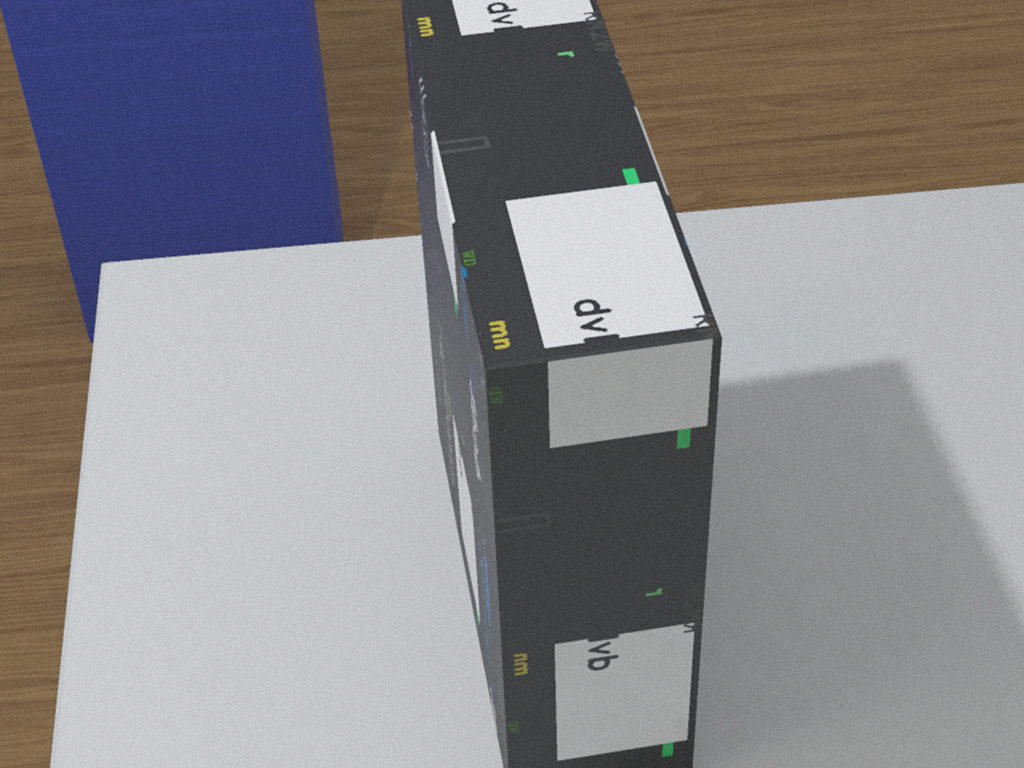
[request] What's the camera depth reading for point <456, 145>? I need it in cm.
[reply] About 49.2 cm
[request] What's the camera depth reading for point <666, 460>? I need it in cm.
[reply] About 46.1 cm
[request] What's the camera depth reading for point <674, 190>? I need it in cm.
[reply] About 219.6 cm
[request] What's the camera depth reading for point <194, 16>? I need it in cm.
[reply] About 174.6 cm
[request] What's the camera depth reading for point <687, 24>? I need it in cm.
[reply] About 245.7 cm
